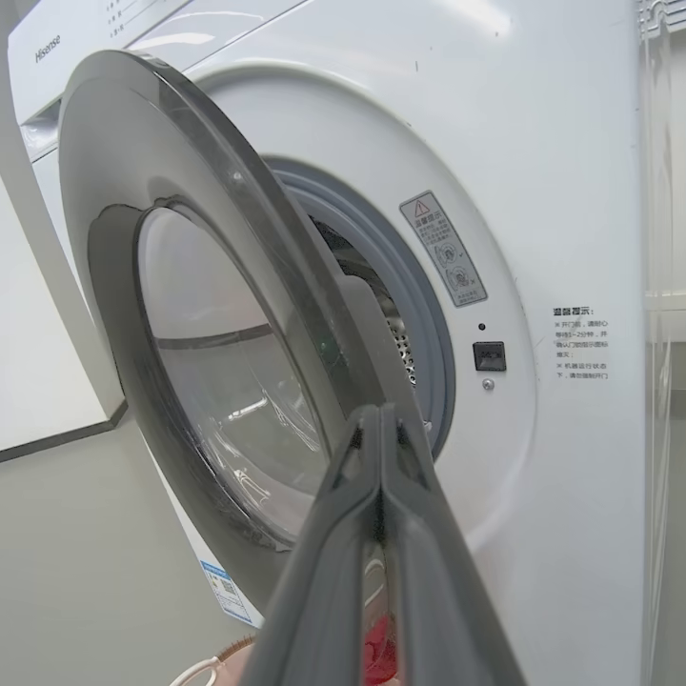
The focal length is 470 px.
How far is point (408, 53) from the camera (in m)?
0.264
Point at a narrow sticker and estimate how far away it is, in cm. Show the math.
Pixel: (422, 211)
Edge pixels: (415, 198), (475, 301)
Span in the image = √((475 - 415)² + (301 - 198)²) = 119 px
True span ≈ 8.1 cm
Depth = focal length × true span / span in the image = 470 × 8.1 / 119 = 32.0 cm
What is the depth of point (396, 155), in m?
0.307
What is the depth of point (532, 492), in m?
0.335
